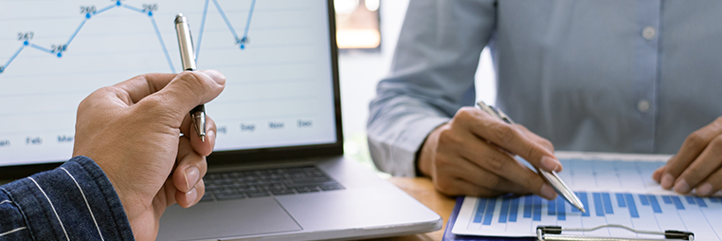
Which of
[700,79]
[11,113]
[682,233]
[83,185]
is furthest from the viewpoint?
[700,79]

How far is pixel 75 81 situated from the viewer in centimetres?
72

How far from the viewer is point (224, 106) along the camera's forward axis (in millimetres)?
763

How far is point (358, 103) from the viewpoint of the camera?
3.75 metres

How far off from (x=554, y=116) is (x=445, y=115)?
21 cm

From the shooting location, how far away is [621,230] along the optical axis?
0.60 m

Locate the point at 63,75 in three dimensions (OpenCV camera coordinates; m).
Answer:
(-0.35, -0.05, 0.72)

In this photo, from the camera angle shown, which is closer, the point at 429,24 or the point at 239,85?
the point at 239,85

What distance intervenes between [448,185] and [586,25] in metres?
0.52

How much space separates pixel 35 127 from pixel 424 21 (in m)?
0.70

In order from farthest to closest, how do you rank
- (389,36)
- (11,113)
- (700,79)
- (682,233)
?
(389,36) > (700,79) > (11,113) > (682,233)

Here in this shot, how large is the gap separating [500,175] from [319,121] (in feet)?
0.76

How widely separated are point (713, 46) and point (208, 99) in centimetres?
92

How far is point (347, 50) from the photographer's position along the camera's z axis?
3.66m

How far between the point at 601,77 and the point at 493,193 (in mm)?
492

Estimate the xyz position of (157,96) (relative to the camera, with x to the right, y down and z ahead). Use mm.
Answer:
(-159, -19, 481)

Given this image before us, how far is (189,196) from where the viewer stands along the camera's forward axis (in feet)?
1.69

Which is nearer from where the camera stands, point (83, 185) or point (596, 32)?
point (83, 185)

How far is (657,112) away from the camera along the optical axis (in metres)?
1.14

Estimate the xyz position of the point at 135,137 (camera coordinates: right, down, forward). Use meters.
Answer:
(-0.17, 0.01, 0.46)

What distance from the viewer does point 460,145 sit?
29.3 inches

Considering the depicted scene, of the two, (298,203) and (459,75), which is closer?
(298,203)

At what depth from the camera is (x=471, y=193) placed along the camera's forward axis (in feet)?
2.44
